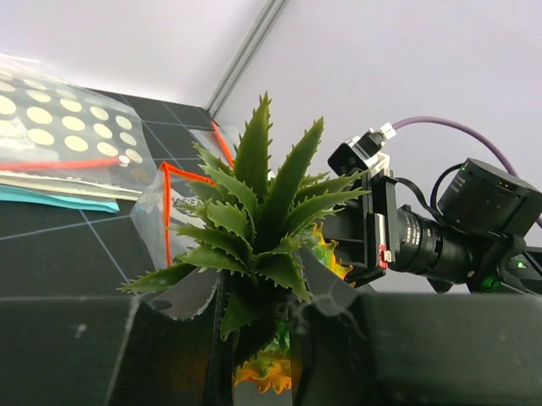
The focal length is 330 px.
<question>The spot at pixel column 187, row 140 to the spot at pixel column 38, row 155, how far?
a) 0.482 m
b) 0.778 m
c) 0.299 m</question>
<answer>c</answer>
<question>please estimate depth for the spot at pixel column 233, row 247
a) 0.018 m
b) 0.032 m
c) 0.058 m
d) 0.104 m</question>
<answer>d</answer>
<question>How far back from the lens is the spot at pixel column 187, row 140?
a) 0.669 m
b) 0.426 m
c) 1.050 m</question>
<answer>a</answer>
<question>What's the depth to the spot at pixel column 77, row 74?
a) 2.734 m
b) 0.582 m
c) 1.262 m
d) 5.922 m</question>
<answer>b</answer>
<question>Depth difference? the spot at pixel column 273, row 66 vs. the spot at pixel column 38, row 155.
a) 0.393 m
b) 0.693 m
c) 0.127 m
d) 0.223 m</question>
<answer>a</answer>
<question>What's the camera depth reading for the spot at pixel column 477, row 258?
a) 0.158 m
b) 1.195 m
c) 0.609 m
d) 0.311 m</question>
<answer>d</answer>
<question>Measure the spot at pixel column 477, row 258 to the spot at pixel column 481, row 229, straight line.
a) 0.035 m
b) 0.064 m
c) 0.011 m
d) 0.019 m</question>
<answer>a</answer>
